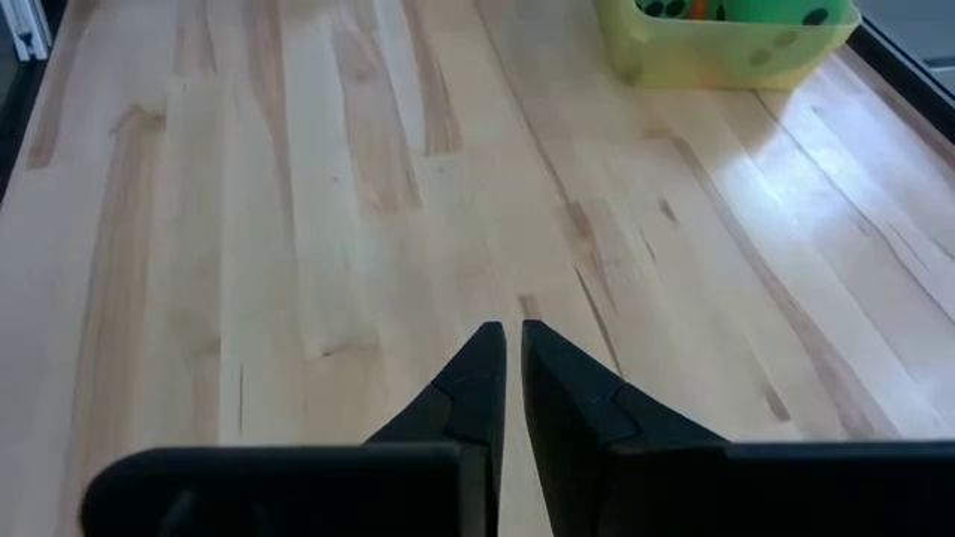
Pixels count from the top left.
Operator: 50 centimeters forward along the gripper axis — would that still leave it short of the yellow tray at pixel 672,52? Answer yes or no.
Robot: No
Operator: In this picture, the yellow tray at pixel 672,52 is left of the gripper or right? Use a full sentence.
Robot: In the photo, the yellow tray at pixel 672,52 is found to the right of the gripper.
